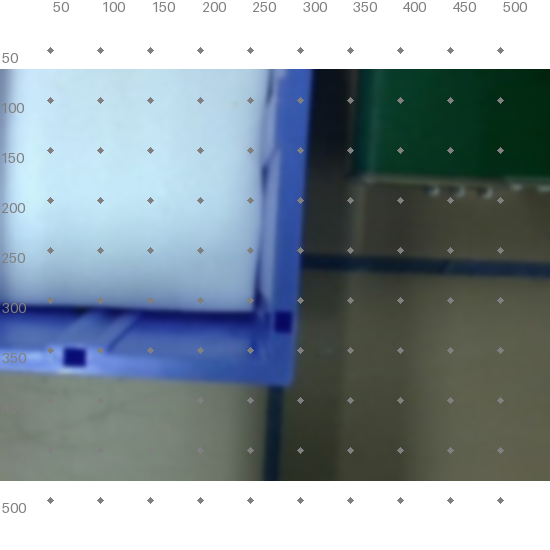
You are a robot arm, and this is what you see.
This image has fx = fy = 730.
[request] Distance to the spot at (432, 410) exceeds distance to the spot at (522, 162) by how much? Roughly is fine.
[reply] Roughly 0.09 m
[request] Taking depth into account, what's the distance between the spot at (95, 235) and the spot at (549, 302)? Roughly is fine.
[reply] Roughly 0.28 m
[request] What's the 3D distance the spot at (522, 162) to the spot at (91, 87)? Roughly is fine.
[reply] Roughly 0.24 m
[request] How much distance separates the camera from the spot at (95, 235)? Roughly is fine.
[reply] Roughly 0.42 m
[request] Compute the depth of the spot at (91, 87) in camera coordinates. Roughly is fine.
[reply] Roughly 0.42 m
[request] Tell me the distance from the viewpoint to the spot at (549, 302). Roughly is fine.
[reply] Roughly 0.48 m
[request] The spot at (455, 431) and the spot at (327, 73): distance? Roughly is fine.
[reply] Roughly 0.24 m
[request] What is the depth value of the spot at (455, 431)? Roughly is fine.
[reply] Roughly 0.48 m
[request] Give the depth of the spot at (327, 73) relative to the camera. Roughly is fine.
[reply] Roughly 0.46 m
